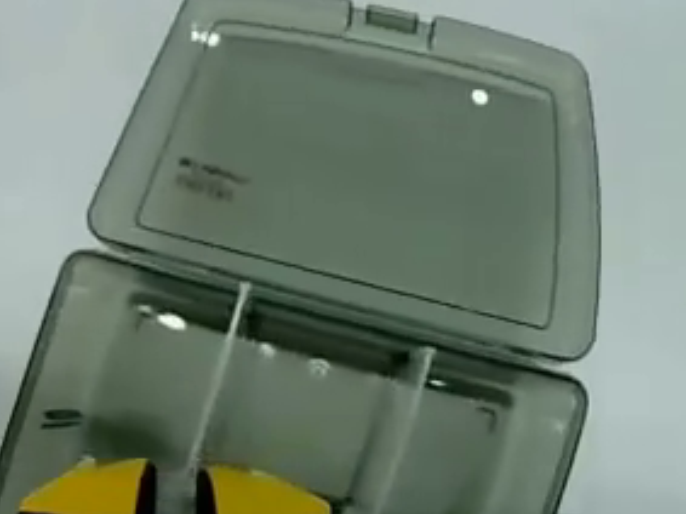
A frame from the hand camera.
the surface at (197,340) distance from lens (mm)	174
the open plastic box at (37,418) depth from viewpoint (mm)	130
the lid at (367,163) depth from viewpoint (mm)	173
